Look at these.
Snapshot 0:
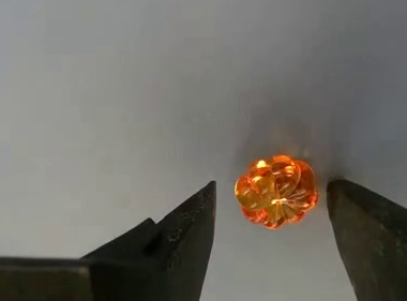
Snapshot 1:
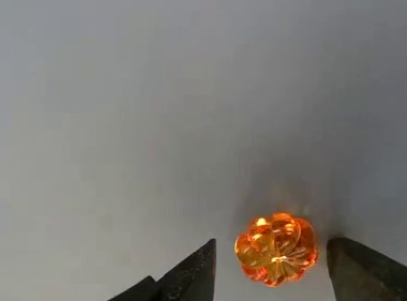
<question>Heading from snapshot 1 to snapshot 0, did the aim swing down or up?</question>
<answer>down</answer>
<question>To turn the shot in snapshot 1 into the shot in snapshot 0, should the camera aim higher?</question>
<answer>no</answer>
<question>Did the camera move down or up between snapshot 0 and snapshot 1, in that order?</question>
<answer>up</answer>
